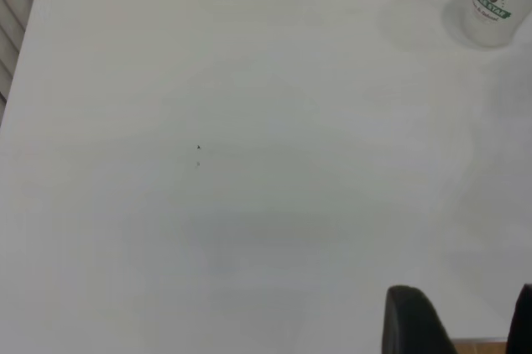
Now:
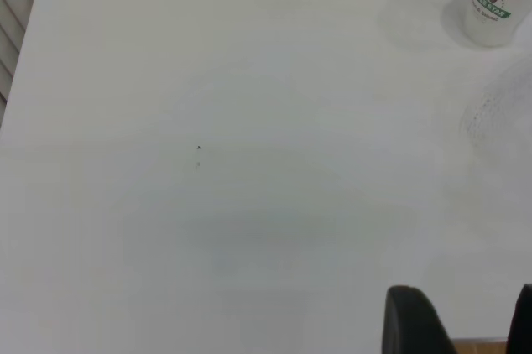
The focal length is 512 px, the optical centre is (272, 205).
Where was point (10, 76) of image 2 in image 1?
[10, 76]
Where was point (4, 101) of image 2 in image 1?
[4, 101]
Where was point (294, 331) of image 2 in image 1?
[294, 332]
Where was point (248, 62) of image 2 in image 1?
[249, 62]
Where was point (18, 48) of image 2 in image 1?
[18, 48]
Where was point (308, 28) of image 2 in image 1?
[308, 28]
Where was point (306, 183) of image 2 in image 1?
[307, 183]
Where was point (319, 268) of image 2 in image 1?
[319, 269]
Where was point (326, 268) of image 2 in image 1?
[327, 269]
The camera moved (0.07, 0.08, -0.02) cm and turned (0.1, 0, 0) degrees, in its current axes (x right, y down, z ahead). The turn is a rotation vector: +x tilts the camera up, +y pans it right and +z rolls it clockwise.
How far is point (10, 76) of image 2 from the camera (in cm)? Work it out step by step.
Same point in image 1: (10, 76)
Lens distortion: small
Without the rotation = (10, 76) rotated by (-0.1, 0, 0) degrees = (10, 77)
Parallax in y = 77 − 76 = 1 px, too small to triangulate
Estimated depth ≈ 63.1 cm
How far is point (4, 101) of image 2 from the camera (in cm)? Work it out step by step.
Same point in image 1: (4, 101)
Lens distortion: small
Without the rotation = (4, 101) rotated by (-0.1, 0, 0) degrees = (4, 102)
Parallax in y = 102 − 101 = 1 px, too small to triangulate
Estimated depth ≈ 62.0 cm
